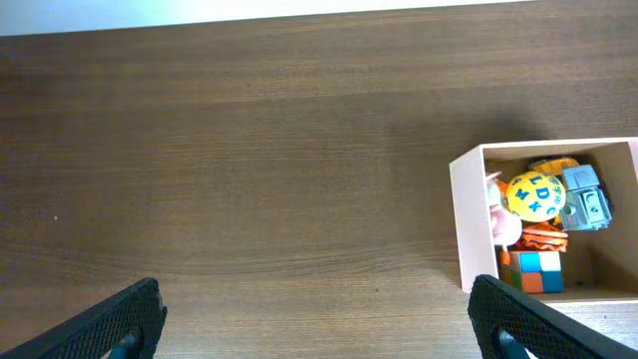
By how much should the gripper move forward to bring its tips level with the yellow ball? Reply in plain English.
In the pointing direction, the distance still to close between the jaws and the yellow ball is 27.8 cm.
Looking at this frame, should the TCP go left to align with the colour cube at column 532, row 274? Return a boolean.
false
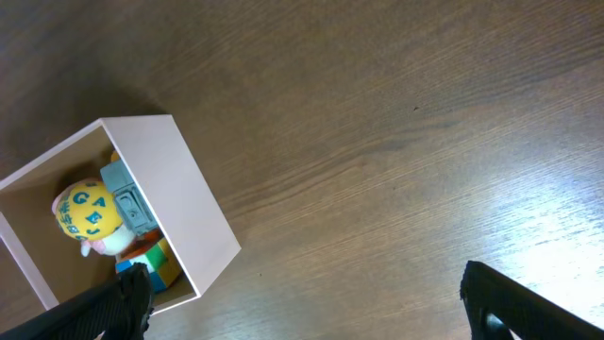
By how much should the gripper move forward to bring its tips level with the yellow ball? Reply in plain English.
In the pointing direction, the distance still to close between the jaws and the yellow ball is 19.6 cm.
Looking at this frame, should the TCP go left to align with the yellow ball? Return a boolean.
true
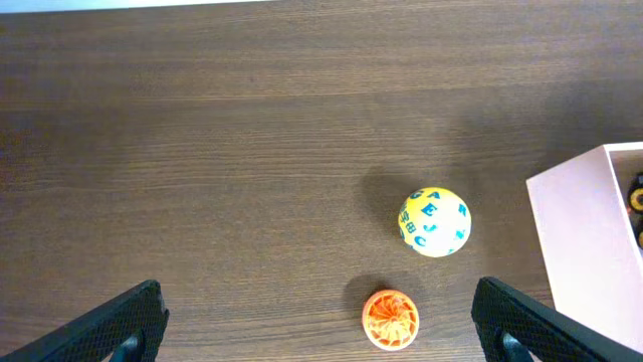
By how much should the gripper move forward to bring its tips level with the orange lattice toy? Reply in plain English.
In the pointing direction, the distance still to close between the jaws and the orange lattice toy is 14.4 cm.
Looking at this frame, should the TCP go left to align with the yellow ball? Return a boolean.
false
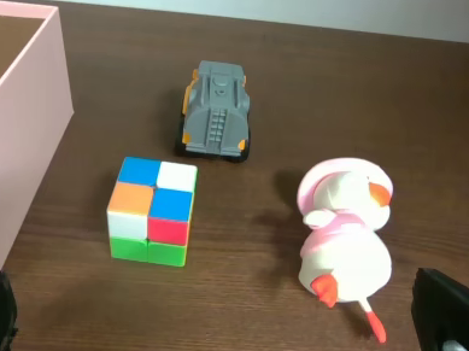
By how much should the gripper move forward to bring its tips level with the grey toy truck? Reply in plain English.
In the pointing direction, the distance still to close between the jaws and the grey toy truck is 21.3 cm.
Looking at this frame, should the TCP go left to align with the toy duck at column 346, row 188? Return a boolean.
false
